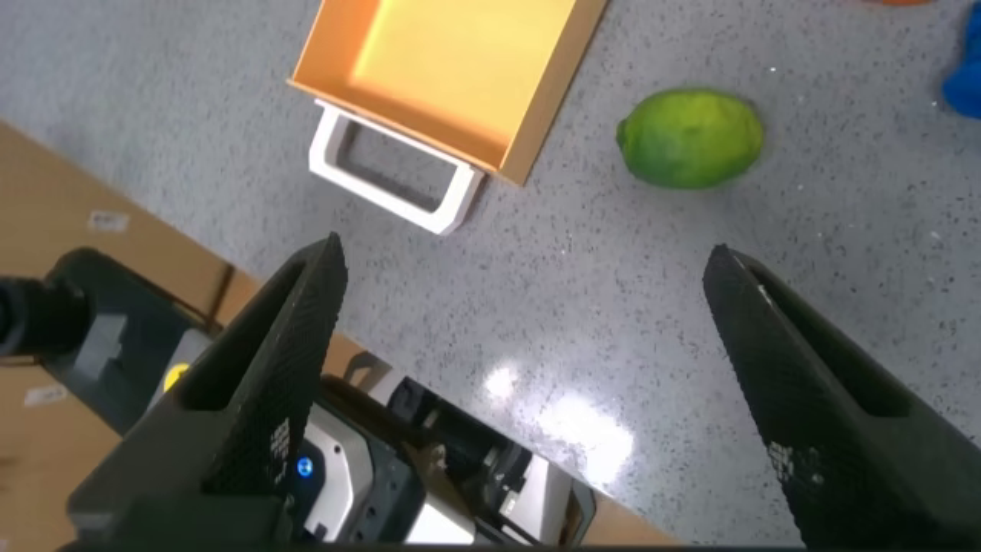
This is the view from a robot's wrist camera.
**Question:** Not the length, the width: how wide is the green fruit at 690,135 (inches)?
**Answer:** 2.3 in

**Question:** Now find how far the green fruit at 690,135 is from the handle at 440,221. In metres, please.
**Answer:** 0.178 m

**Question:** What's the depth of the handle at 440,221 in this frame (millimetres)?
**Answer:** 370 mm

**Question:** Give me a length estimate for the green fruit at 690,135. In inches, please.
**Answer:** 3.4 in

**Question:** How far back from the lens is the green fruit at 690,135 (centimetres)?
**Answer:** 29.2 cm

